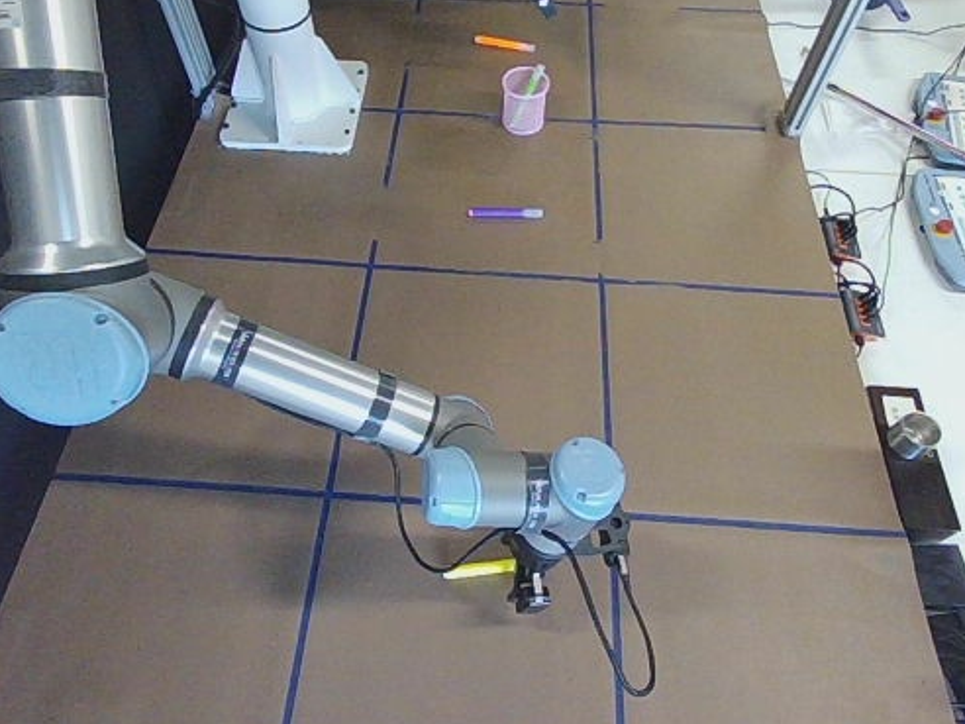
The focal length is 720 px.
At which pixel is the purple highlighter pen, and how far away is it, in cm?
(473, 212), 131.8 cm
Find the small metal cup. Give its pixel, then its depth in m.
(914, 434), 1.093 m
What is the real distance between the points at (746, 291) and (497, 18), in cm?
86.0
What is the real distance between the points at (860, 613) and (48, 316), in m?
0.992
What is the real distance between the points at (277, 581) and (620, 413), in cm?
54.0
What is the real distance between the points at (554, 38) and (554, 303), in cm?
72.0
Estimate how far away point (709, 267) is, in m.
1.255
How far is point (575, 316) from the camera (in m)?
1.195
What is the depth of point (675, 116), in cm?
147.3
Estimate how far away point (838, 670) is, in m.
0.895
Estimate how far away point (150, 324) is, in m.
0.628
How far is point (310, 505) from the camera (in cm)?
101.3
